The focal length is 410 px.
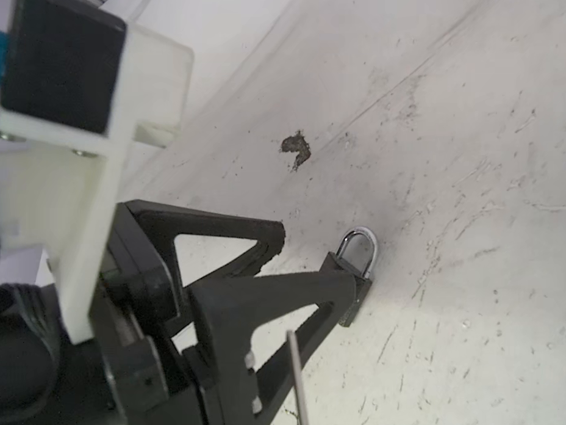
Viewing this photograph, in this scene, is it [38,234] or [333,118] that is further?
[333,118]

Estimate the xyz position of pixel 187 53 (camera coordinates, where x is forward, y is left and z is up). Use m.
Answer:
(0.123, 0.027, 0.043)

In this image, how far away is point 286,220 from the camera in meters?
0.28

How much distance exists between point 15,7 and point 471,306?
0.19m

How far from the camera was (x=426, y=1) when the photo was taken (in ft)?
0.79

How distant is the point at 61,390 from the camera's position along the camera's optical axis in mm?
133

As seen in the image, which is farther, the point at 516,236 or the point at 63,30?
the point at 516,236

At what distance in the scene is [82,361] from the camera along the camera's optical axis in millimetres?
137

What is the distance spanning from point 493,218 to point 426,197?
1.44 inches

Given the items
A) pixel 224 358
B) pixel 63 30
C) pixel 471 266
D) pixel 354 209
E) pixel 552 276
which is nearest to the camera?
pixel 63 30

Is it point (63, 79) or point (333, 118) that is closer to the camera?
point (63, 79)

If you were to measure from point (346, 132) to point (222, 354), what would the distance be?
171mm

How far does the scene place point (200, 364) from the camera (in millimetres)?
139

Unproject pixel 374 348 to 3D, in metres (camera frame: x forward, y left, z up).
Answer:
(0.216, -0.050, -0.069)

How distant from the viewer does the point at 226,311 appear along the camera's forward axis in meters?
0.13

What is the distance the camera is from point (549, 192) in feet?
0.56

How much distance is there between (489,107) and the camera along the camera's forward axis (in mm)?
200

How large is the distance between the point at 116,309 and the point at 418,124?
17.5 centimetres

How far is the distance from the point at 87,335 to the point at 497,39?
0.720ft

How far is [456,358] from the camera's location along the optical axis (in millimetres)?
184

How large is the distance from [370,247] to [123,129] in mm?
152

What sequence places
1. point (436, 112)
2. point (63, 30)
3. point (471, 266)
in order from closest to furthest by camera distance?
point (63, 30), point (471, 266), point (436, 112)

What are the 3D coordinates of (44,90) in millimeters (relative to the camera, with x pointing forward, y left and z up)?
(110, 60, 28)
